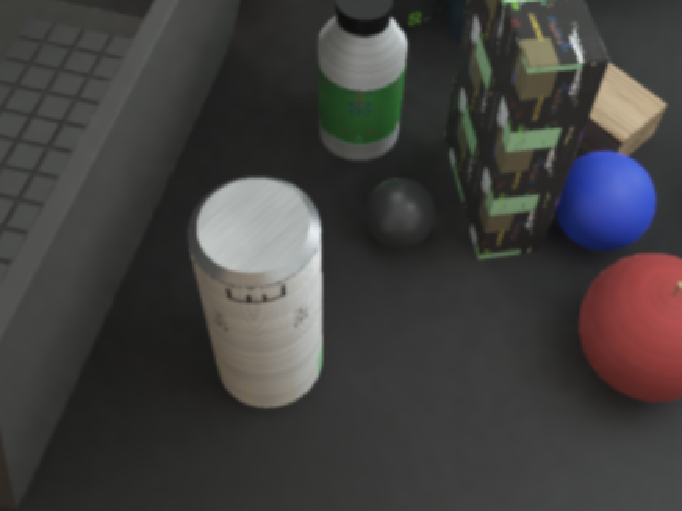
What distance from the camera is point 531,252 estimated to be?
519mm

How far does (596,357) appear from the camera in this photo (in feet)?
1.464

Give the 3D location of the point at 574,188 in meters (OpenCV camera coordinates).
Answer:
(0.129, -0.037, 0.486)

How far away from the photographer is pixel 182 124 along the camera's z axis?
19.97 inches

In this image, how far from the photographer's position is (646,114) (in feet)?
1.752

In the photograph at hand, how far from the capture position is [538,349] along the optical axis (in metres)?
0.488

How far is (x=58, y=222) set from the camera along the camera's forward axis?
29.9cm

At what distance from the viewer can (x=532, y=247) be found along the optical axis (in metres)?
0.514

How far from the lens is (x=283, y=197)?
14.77 inches

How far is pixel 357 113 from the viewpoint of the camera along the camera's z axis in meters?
0.512
